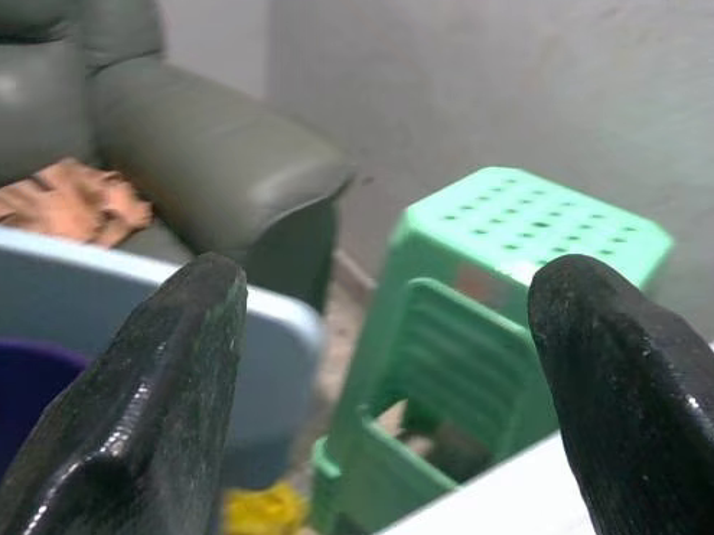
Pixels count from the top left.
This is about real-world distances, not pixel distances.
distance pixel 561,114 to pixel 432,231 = 13.8 inches
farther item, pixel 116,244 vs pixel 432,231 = pixel 116,244
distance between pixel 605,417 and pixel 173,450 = 2.1 inches
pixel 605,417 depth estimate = 3.0 inches
